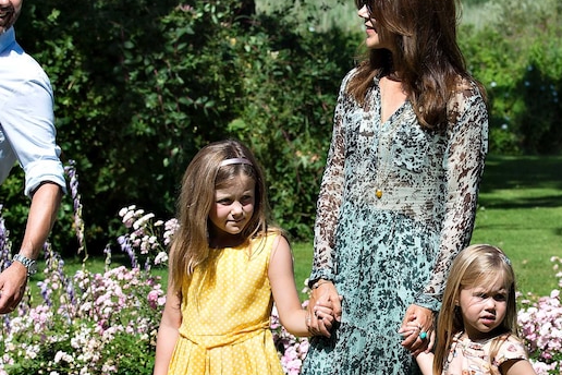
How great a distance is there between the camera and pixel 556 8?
49.6 meters

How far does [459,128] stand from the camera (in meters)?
7.22

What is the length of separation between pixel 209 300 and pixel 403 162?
3.29ft

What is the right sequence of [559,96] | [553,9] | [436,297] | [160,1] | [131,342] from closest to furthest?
[436,297] → [131,342] → [160,1] → [559,96] → [553,9]

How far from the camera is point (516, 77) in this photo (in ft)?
138

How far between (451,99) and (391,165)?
0.28 meters

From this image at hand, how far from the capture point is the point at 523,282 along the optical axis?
19002 mm

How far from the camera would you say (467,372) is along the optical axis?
23.7 ft

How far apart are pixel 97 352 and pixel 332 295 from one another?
5.89m

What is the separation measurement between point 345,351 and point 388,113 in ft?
2.27

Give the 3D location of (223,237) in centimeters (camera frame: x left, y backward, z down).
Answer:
(18, -818, 16)

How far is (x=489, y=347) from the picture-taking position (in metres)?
7.28

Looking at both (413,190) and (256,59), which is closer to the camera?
(413,190)

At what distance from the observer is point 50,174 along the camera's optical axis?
26.3 ft

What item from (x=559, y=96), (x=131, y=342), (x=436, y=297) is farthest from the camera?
(x=559, y=96)

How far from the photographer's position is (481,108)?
7265 millimetres

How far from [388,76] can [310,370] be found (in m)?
0.88

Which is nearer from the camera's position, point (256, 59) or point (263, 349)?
point (263, 349)

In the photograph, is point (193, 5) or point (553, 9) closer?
point (193, 5)

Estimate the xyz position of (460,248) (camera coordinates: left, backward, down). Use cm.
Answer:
(-50, -717, 17)

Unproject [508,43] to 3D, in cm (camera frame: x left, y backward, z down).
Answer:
(-398, -4546, -253)

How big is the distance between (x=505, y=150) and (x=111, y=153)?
69.0 feet

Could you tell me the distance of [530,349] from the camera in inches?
506
